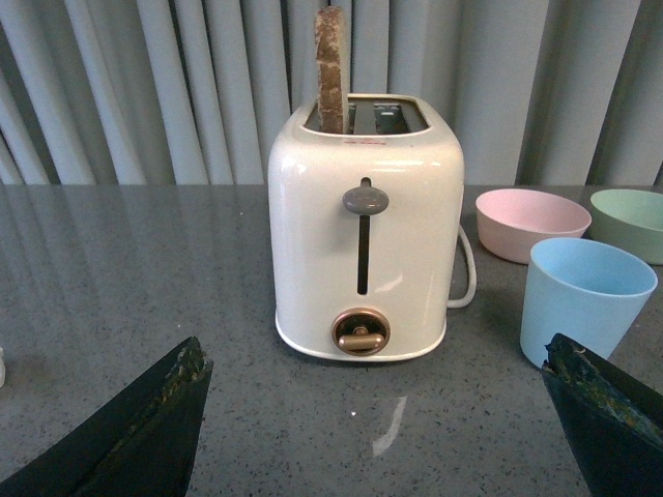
Decreasing the gripper's distance from the pale pink round bowl at (512, 228) requires a lateral move to the right.
The depth of the pale pink round bowl at (512, 228) relative to the toaster, from the camera's perspective: farther.
The side of the image the blue cup must move toward to reach the toaster is the left.
the on-screen vertical direction for getting the toaster to the blue cup is down
